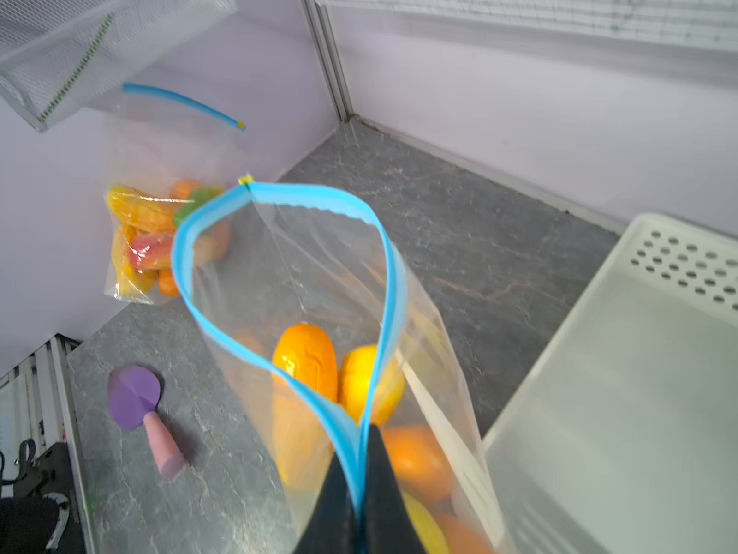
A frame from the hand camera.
I need the actual distance from point <209, 128> to point <9, 284>, not the on-screen one. 39.2cm
Tell me the distance from the viewpoint to point <35, 241>. 45.9cm
How far does point <281, 17> sit from point <228, 126>? 20.3cm
Compute the depth of point <9, 284> in camera coordinates. 46.5cm
How far is point <209, 128> from me, looking through this camera? 54.8cm
depth from camera for point <413, 211> 51.1cm
